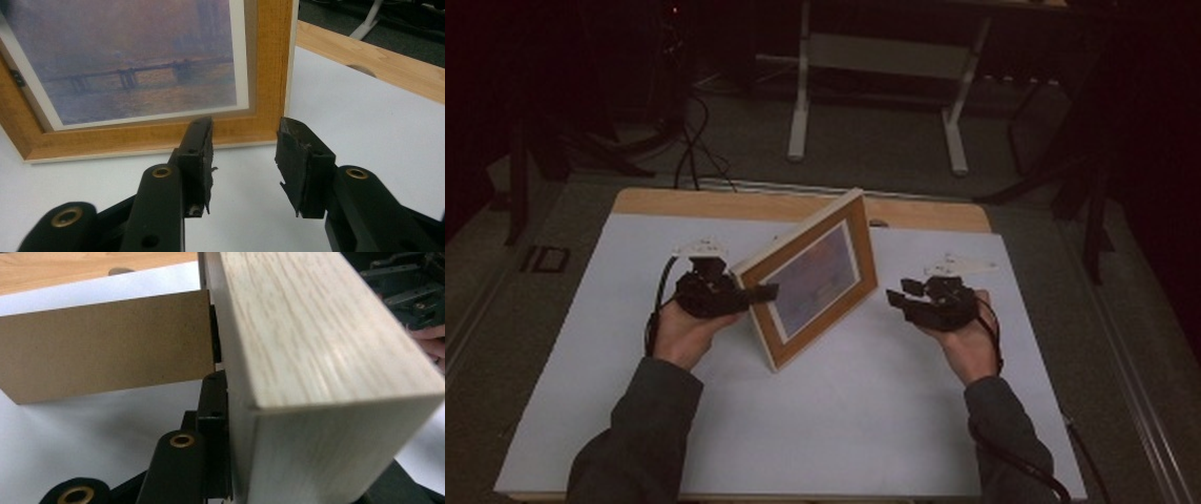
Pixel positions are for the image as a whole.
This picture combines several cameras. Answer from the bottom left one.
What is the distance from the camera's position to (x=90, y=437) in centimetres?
21.3

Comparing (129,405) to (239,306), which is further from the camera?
(129,405)

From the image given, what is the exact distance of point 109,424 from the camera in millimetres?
225

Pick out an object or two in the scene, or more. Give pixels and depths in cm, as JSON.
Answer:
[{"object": "brown fibreboard easel leg", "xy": [98, 353], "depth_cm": 18.7}]

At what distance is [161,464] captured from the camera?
0.066 metres

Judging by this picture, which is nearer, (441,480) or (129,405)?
(129,405)

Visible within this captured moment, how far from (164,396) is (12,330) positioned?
0.121 meters

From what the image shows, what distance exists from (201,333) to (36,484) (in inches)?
5.49

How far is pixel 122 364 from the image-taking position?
0.615 feet

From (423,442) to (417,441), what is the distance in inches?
0.49

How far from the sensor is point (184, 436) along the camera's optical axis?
7.7 cm

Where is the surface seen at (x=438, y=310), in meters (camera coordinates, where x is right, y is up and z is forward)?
(0.172, 0.054, 0.229)

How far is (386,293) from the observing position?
262 millimetres

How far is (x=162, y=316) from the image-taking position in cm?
18.2

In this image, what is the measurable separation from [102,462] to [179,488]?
0.549 ft

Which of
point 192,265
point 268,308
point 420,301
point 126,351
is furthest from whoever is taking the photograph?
point 192,265

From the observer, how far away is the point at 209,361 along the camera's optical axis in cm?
18.4

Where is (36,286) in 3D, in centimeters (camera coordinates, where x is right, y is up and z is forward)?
(-20.8, 10.3, 32.9)
